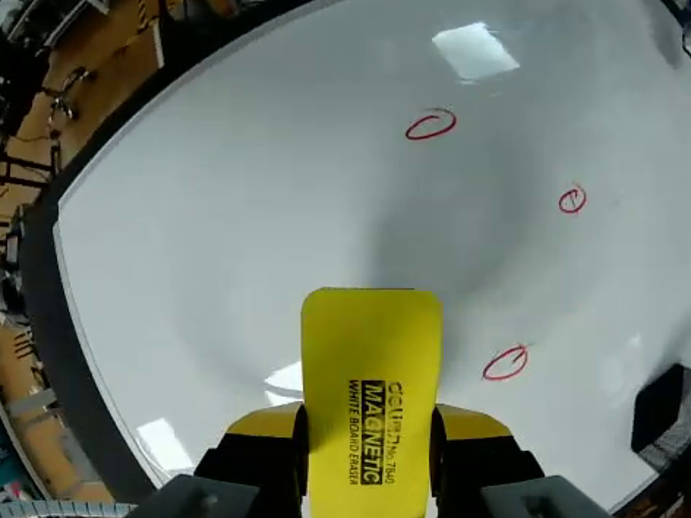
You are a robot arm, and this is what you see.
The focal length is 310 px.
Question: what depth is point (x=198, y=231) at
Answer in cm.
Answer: Close to 20.6 cm.

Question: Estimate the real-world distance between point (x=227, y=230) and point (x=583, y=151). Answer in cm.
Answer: approx 26.3 cm

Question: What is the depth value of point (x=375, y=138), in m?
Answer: Around 0.189 m.

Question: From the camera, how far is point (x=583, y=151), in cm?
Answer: 16.7 cm from the camera.

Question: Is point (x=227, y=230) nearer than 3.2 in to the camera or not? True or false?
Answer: False.

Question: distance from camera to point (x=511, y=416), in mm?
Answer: It's about 173 mm away.

